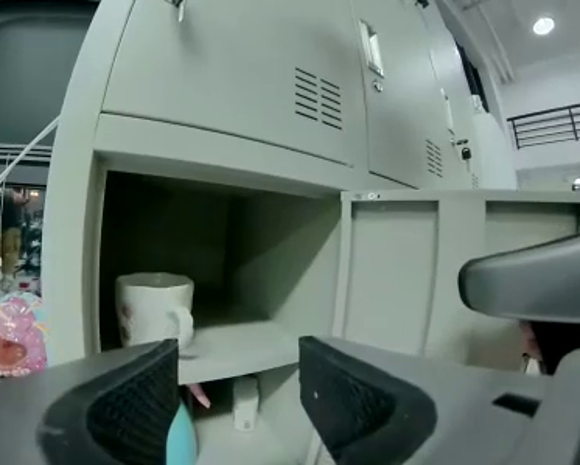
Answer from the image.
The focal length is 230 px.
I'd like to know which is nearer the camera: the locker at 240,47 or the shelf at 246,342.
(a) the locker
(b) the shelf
a
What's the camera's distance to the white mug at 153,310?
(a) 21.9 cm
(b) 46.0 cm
a
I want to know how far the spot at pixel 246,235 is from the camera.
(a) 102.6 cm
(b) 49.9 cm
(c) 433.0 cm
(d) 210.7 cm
b
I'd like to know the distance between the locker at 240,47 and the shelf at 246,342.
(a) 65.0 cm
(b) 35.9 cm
b
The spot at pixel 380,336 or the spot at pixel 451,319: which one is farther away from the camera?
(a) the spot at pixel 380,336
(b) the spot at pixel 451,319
a
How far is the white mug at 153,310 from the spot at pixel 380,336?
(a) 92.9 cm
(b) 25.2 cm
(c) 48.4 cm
b
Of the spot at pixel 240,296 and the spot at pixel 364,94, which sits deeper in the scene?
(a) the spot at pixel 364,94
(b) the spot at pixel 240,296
b
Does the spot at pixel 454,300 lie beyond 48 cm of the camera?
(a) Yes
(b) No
b
